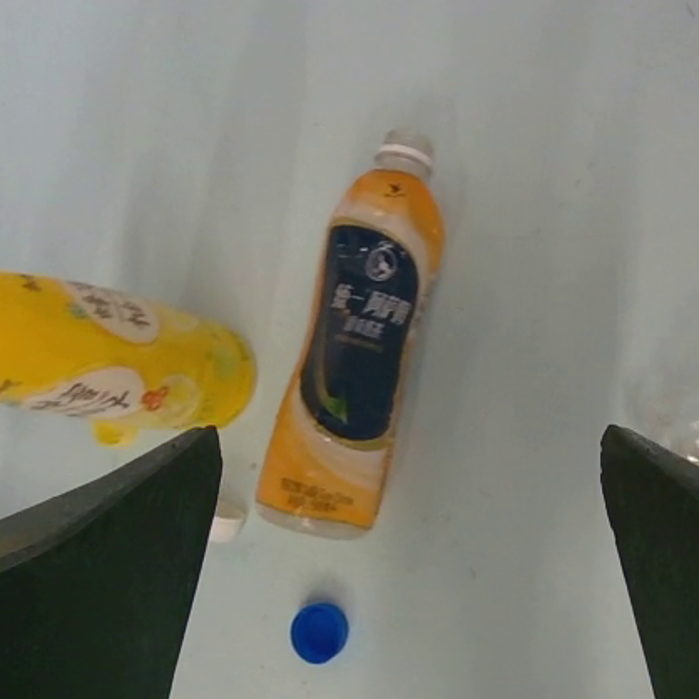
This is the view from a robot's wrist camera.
<question>If you index the photo as a matrix with rows counted from the top, does the yellow bottle at column 333, row 437 sit in an earlier row than the blue cap at column 318, row 629?</question>
<answer>yes</answer>
<question>Measuring distance in pixels from the image's bottom edge, which of the yellow bottle at column 333, row 437 or the blue cap at column 318, row 629 is farther?</question>
<answer>the yellow bottle</answer>
